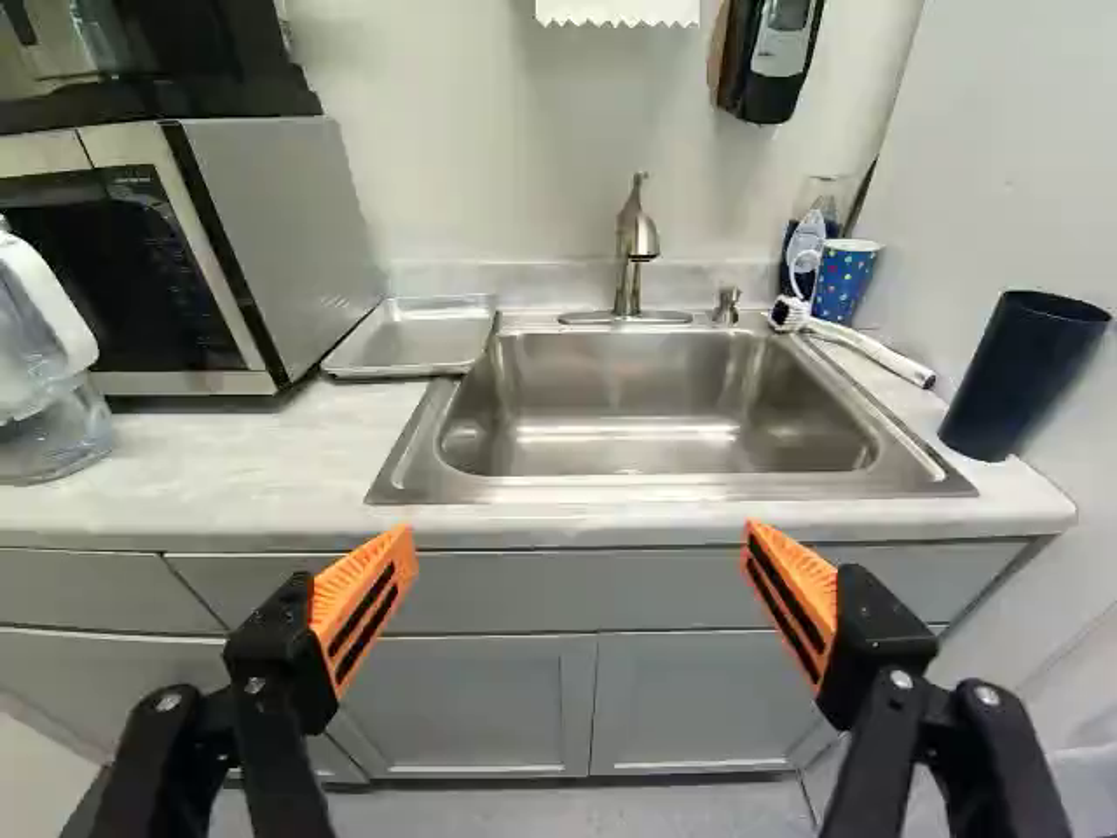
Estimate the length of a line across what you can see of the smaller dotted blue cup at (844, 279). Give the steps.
Physical span ≈ 7.8 cm
Opposite edges: (818, 274), (866, 284)
Span in the image = √((866 - 818)² + (284 - 274)²) = 49 px
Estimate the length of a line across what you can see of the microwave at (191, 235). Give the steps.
Physical span ≈ 30.5 cm
Opposite edges: (189, 121), (196, 393)
Span in the image = √((196 - 189)² + (393 - 121)²) = 272 px
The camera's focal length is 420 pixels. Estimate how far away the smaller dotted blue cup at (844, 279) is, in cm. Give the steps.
Depth = focal length · physical span / span in the image = 420 · 7.8 / 49 = 66.9 cm
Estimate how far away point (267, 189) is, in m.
0.50
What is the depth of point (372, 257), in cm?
78.8
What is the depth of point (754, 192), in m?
0.78
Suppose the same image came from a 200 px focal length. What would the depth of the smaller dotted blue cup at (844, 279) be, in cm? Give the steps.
Depth = focal length · physical span / span in the image = 200 · 7.8 / 49 = 31.8 cm
